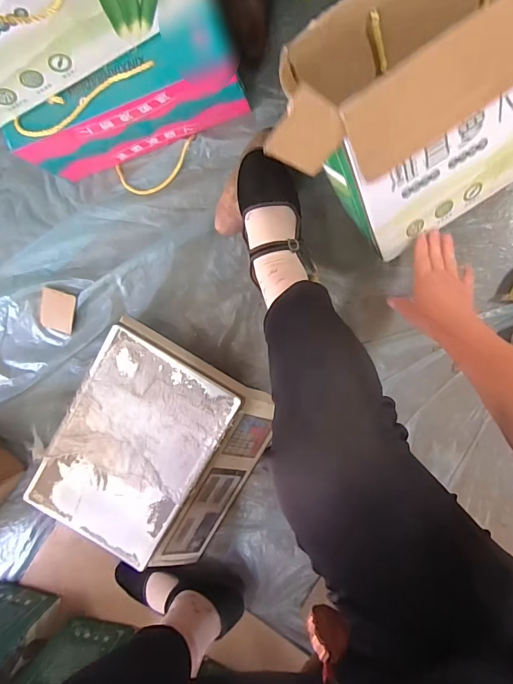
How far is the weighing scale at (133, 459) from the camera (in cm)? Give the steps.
Edges: (205, 361), (101, 547)
Actual size ≈ 35.8 cm
Apparent size = √((205 - 101)² + (547 - 361)²) = 213 px
Focal length ≈ 400 px
Depth = focal length · actual size / apparent size = 400 · 35.8 / 213 = 67.2 cm
